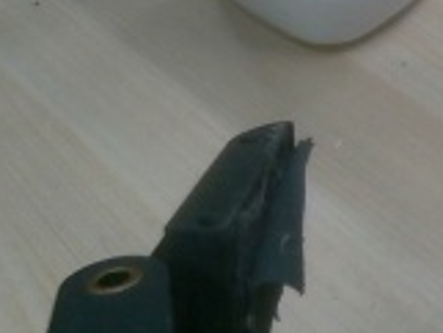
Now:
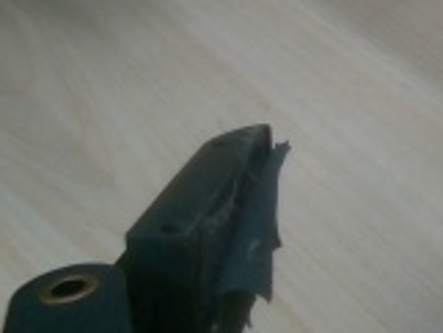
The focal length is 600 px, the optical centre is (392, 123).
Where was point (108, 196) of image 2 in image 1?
out of view
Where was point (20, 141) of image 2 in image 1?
out of view
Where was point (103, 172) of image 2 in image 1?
out of view
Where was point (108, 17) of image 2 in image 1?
out of view
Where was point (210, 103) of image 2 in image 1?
[93, 218]
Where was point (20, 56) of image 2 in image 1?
out of view
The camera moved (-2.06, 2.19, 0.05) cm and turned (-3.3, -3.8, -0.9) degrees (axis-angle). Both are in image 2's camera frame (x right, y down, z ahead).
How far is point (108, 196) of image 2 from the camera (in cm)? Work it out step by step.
In image 1: out of view, so can't triangulate
Estimated depth ~ 15.8 cm
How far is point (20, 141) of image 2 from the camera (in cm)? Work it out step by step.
In image 1: out of view, so can't triangulate
Estimated depth ~ 17.0 cm
